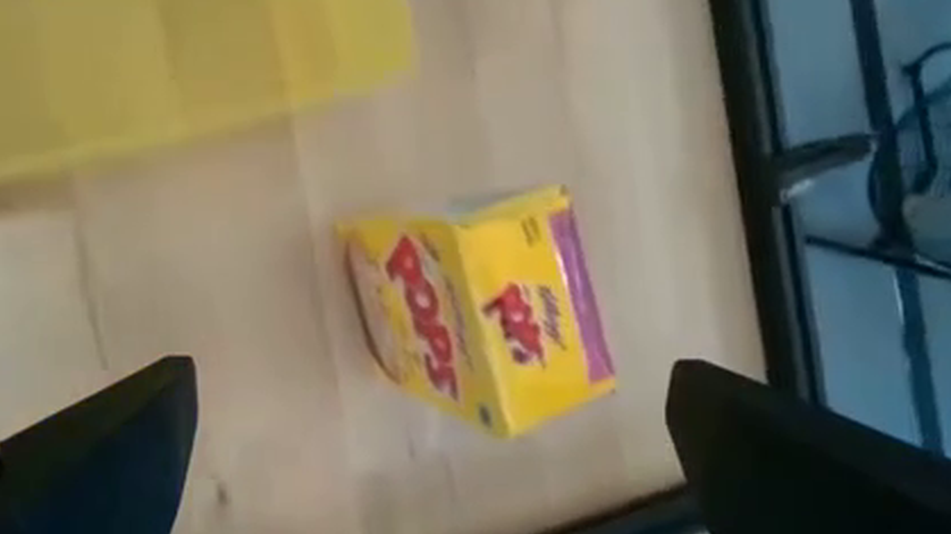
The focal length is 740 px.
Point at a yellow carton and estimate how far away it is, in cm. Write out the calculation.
Location: (473, 280)
Opposite edges: (453, 211), (510, 434)
Size in pixels = √((510 - 453)² + (434 - 211)²) = 230 px
Real size ≈ 6.9 cm
Distance from the camera = focal length · real size / size in pixels = 740 · 6.9 / 230 = 22.2 cm
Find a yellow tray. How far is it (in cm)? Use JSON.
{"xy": [73, 10], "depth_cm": 29.3}
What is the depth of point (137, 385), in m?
0.09
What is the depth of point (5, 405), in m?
0.28
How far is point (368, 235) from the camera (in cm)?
28.9
